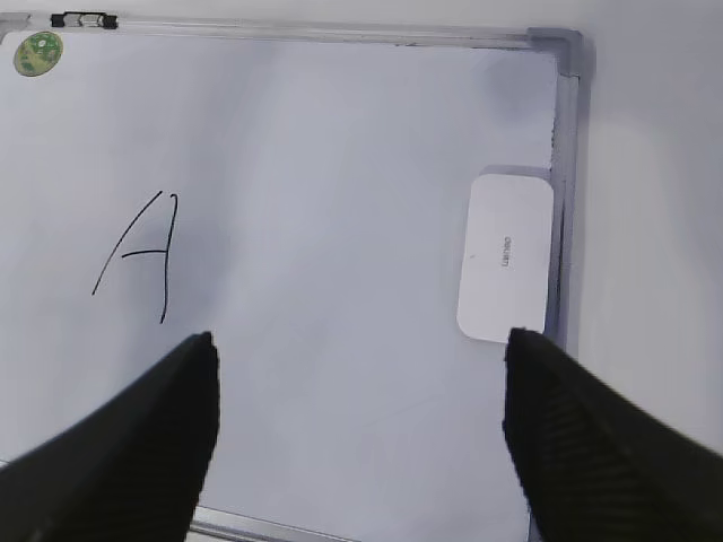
fingers to the eraser at <507, 255> how far
[inches] About 12.8 inches from the eraser at <507, 255>.
